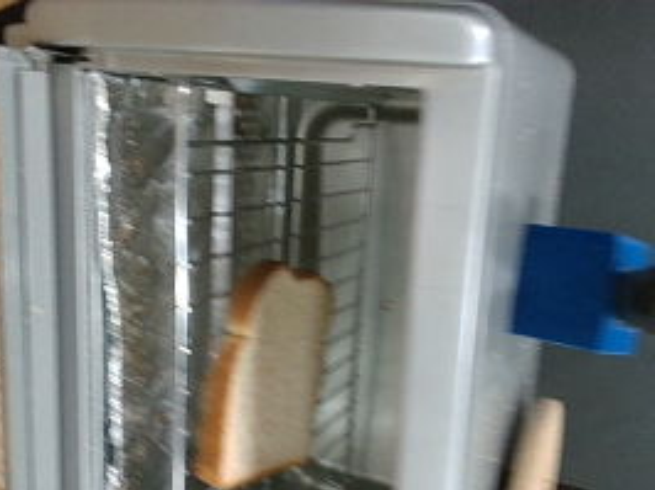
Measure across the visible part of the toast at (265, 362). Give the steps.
True size ≈ 10.5 cm
Opposite edges: (250, 484), (279, 262)
Size in the image = √((279 − 250)² + (484 − 262)²) = 224 px
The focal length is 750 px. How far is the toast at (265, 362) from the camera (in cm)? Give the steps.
Distance from the camera = focal length × true size / size in the image = 750 × 10.5 / 224 = 35.2 cm
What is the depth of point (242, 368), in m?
0.331
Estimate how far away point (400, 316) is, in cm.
50.4
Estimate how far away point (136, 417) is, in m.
0.361
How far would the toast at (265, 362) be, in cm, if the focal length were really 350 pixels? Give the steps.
Distance from the camera = focal length × true size / size in the image = 350 × 10.5 / 224 = 16.4 cm
